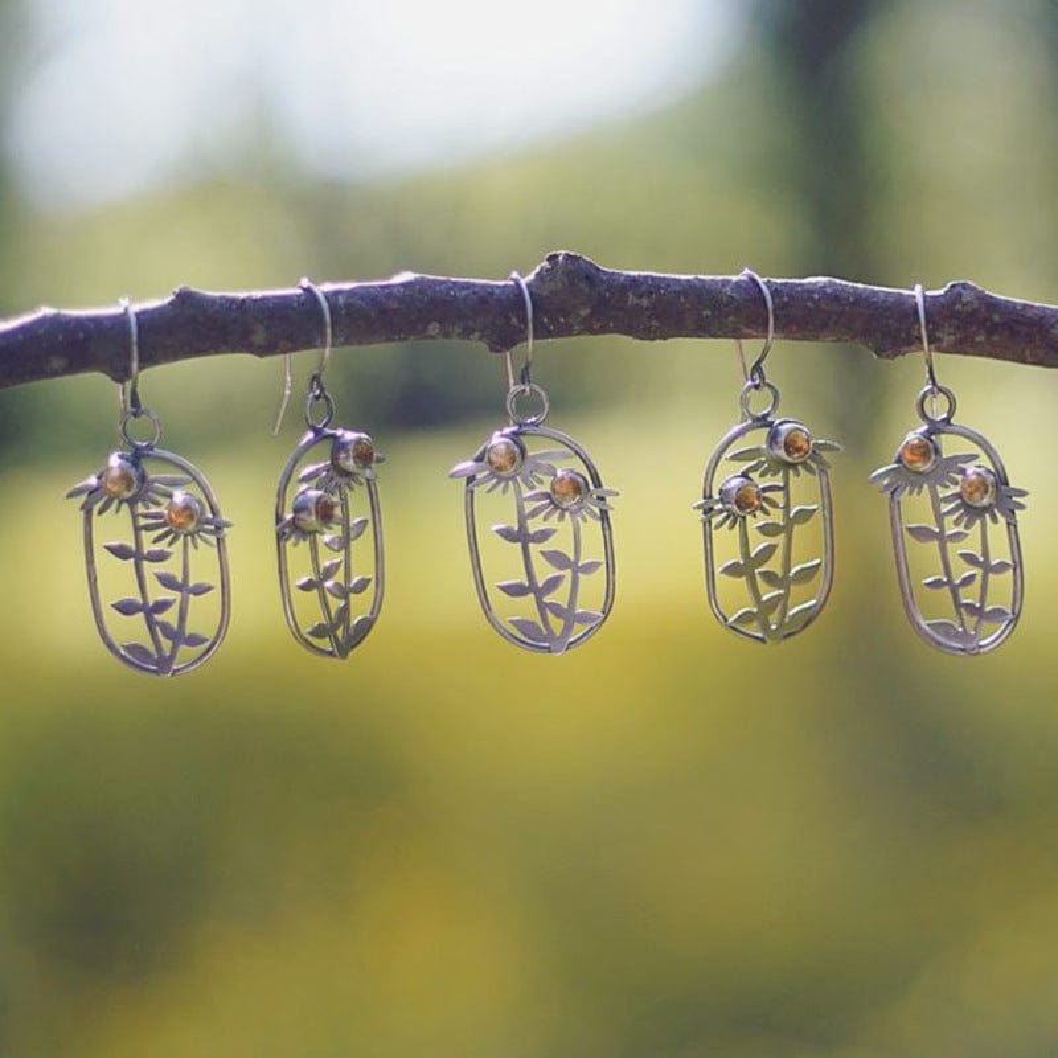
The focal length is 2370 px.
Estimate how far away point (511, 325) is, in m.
0.27
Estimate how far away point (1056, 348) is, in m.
0.29
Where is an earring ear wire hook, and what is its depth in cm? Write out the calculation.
Pixel: (322, 365)
Edge pixels: (277, 435), (324, 294)
Size in the image = √((324 - 277)² + (435 - 294)²) = 149 px
Actual size ≈ 1.8 cm
Depth = focal length × actual size / size in the image = 2370 × 1.8 / 149 = 28.6 cm
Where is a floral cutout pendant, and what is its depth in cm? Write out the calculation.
Pixel: (955, 532)
Edge pixels: (929, 386), (974, 653)
Size in the image = √((974 - 929)² + (653 - 386)²) = 271 px
Actual size ≈ 3.3 cm
Depth = focal length × actual size / size in the image = 2370 × 3.3 / 271 = 28.9 cm
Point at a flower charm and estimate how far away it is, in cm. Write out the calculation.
Pixel: (507, 464)
Edge pixels: (448, 471), (565, 454)
Size in the image = √((565 - 448)² + (471 - 454)²) = 118 px
Actual size ≈ 1.4 cm
Depth = focal length × actual size / size in the image = 2370 × 1.4 / 118 = 28.1 cm
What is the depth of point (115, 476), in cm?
26.7
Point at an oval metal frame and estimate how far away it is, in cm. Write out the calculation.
Pixel: (476, 546)
Edge pixels: (534, 422), (545, 652)
Size in the image = √((545 - 534)² + (652 - 422)²) = 230 px
Actual size ≈ 2.7 cm
Depth = focal length × actual size / size in the image = 2370 × 2.7 / 230 = 27.8 cm
